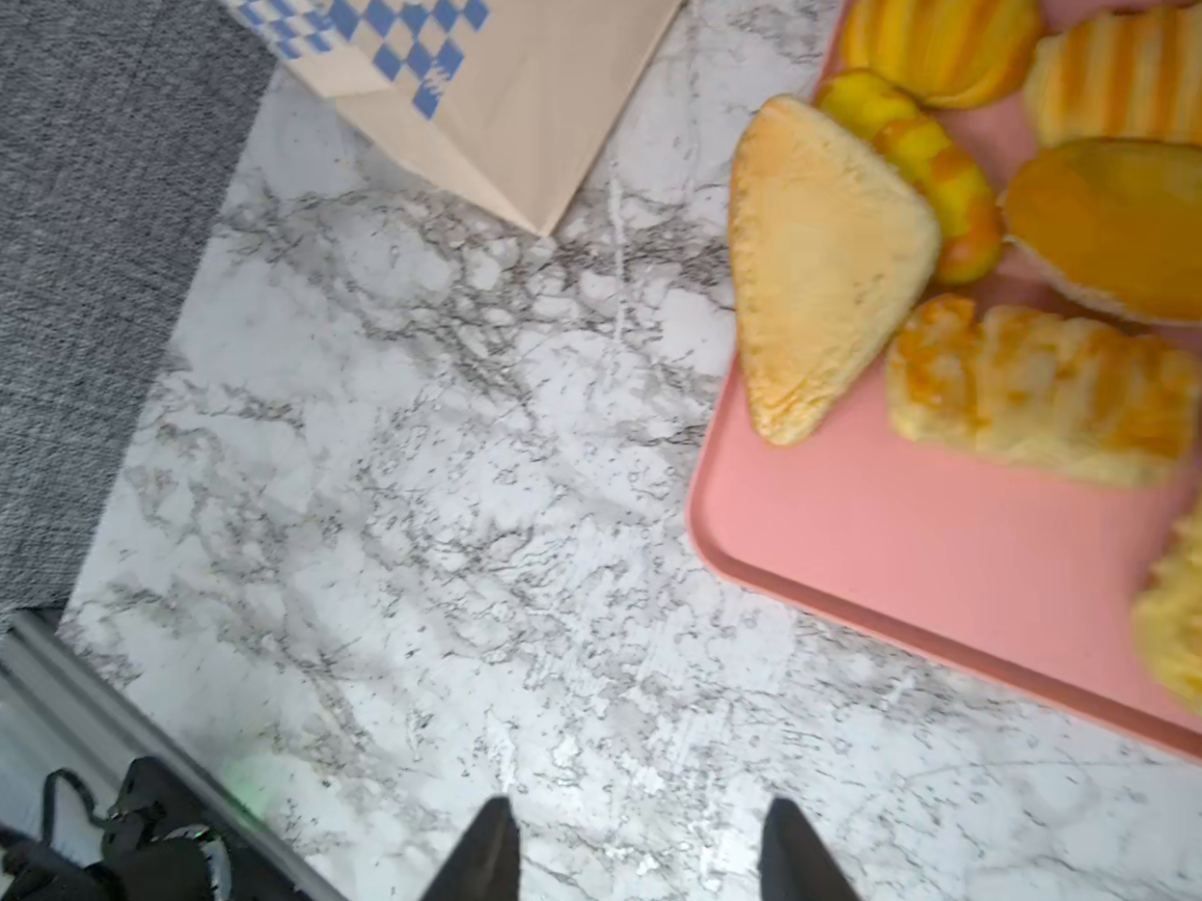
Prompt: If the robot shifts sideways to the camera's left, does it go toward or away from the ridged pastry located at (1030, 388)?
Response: away from

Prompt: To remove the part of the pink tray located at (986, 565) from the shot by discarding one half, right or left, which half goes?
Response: right

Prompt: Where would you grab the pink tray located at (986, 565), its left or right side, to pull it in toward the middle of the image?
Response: left

